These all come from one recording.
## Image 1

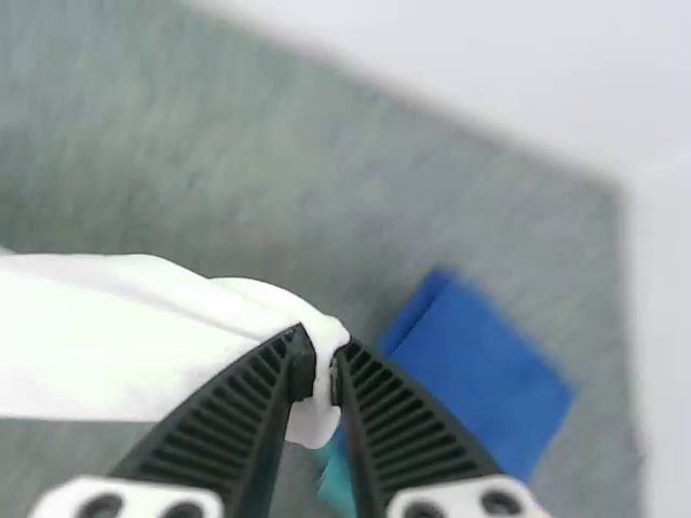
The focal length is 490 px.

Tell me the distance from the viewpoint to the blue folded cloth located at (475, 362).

36.3 centimeters.

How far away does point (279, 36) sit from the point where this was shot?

46.3 centimeters.

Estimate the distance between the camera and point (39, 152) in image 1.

34.7 centimeters.

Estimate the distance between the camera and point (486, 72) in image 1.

48.1 centimeters.

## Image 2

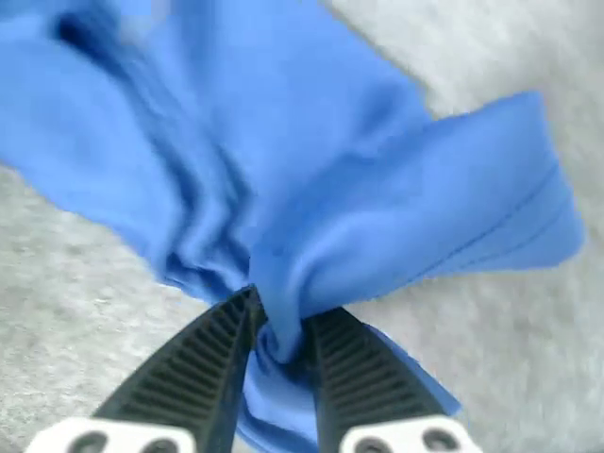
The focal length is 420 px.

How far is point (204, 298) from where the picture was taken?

20.1 centimeters.

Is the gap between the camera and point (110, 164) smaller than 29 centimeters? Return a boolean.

True

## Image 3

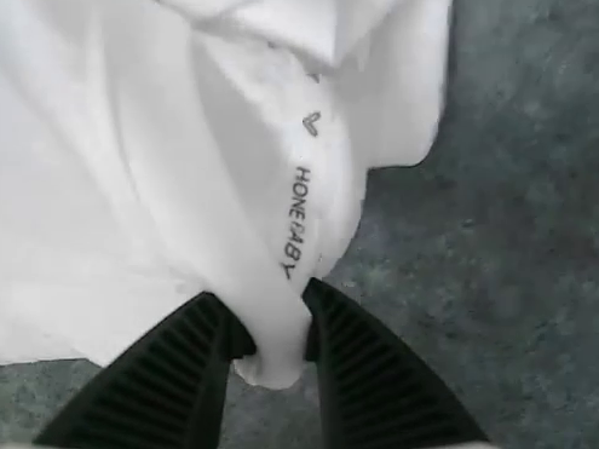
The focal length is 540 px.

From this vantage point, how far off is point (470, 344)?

22.9 centimeters.

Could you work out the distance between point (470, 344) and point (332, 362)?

14.4 centimeters.

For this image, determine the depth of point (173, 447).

8.3 centimeters.

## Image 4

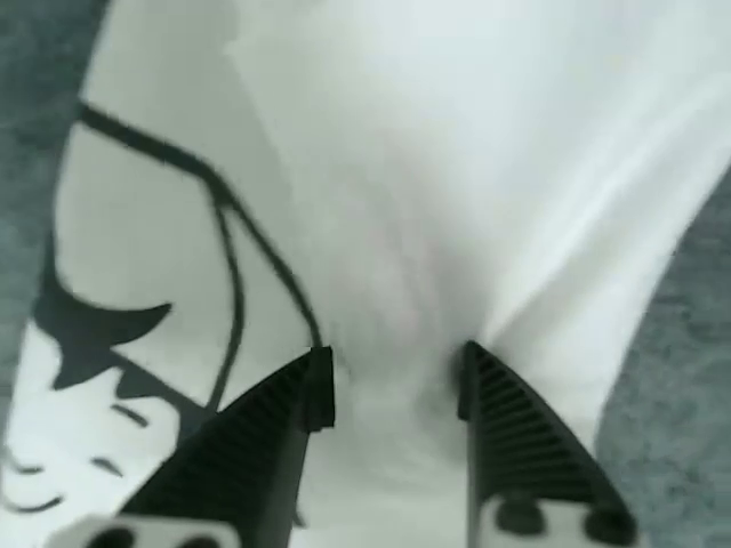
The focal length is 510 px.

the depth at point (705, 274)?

12.0 centimeters.

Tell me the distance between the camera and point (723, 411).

13.1 centimeters.

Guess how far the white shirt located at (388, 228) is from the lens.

11.9 centimeters.

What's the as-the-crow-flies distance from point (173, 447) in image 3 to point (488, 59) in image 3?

15.9 centimeters.

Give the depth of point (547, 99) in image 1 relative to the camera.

50.1 centimeters.

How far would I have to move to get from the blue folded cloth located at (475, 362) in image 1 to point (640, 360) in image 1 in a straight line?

27.3 centimeters.

